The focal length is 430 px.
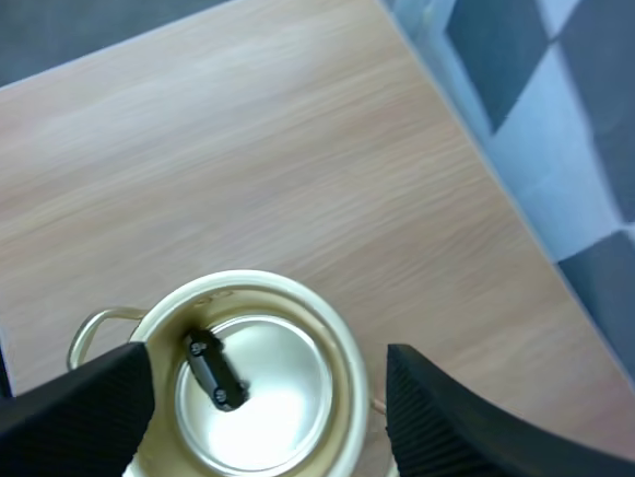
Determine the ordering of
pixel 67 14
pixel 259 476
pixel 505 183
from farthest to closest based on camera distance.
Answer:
pixel 67 14
pixel 505 183
pixel 259 476

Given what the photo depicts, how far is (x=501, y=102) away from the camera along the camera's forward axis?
0.429m

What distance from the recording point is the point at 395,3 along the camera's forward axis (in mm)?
539

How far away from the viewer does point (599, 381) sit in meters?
0.326

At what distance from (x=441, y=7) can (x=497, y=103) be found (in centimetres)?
15.9

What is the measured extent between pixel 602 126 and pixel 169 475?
38.3 centimetres

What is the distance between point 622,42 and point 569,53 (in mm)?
48

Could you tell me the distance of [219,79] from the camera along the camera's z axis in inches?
16.30

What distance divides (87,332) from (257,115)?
24.1cm

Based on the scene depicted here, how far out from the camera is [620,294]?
0.318 meters

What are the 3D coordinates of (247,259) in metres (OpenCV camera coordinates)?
(-0.060, 0.018, 0.361)

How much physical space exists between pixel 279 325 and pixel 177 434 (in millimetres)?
110

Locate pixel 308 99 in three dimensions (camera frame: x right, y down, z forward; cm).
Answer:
(-0.8, -13.3, 40.5)

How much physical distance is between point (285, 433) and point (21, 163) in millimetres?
342

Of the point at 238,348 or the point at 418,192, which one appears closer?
the point at 238,348

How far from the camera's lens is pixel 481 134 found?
482mm

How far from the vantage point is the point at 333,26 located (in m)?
0.428

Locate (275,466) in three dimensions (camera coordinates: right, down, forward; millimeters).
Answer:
(-30, 166, 304)

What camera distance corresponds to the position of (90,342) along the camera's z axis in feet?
1.121

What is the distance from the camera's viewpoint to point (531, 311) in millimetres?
343

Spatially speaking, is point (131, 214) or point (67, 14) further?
point (67, 14)

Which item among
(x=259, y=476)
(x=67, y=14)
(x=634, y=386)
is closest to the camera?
(x=259, y=476)

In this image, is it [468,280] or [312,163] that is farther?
[312,163]
